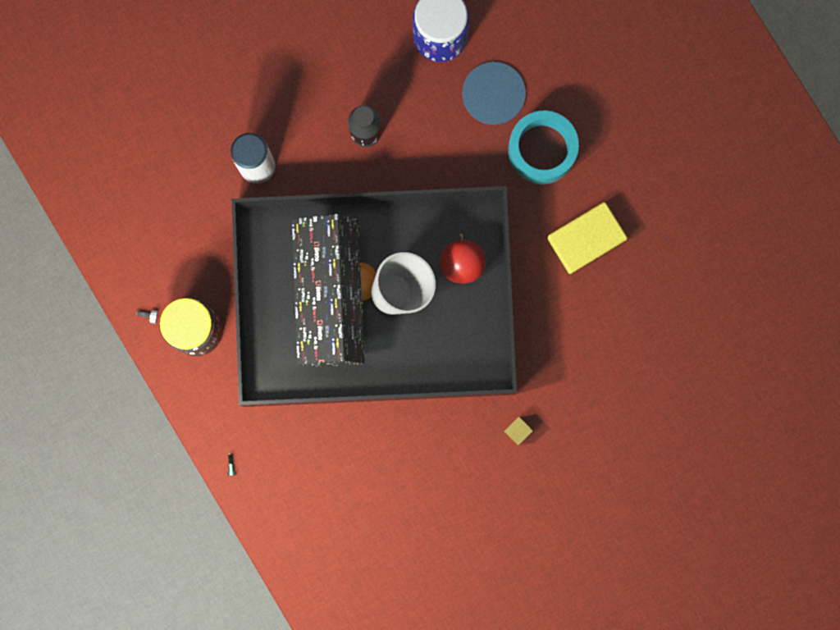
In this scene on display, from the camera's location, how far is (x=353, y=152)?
2.705 m

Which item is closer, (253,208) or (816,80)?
(253,208)

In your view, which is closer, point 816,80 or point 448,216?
point 448,216

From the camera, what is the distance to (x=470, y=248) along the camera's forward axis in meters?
2.627

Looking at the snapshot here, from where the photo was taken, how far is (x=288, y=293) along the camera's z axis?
268.4cm

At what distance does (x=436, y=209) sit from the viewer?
2.694 m

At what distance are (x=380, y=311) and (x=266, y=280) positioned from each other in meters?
0.176

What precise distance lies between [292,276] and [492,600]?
560 mm

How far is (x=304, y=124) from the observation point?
2.710 meters

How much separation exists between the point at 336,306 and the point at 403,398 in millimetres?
174

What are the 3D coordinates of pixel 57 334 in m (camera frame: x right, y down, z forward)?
(-0.711, 0.038, 3.547)

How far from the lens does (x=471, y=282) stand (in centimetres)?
268.4

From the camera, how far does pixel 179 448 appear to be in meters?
3.526

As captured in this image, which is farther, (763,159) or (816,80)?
(816,80)

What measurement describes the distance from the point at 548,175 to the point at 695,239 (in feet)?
0.797

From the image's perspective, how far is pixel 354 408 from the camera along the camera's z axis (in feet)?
8.763

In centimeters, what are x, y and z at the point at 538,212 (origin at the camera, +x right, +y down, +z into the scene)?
(17.7, -15.2, 269.6)
